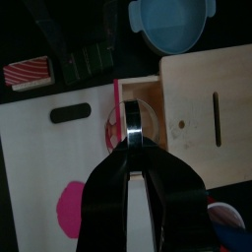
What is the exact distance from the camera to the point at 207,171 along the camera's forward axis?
21.9 centimetres

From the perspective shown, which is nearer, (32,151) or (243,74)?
(243,74)

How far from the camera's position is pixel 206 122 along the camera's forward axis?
0.716ft

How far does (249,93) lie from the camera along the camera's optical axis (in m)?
0.22

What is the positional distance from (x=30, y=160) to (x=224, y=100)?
0.35 meters

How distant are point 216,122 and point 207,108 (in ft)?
0.07

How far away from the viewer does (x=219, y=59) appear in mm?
221

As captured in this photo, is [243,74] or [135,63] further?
[135,63]

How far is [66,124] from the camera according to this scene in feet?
1.02

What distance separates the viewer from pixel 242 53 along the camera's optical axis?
22.4 cm

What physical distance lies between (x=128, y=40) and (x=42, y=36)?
0.572 feet

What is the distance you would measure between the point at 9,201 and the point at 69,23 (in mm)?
294

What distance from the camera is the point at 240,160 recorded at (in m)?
0.22

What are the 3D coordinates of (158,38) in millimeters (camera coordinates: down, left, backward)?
(-137, -71, -320)

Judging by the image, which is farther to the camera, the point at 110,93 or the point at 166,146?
the point at 110,93

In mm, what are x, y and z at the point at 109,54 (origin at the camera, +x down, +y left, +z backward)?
(-97, 28, -278)

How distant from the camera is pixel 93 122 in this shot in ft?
1.03
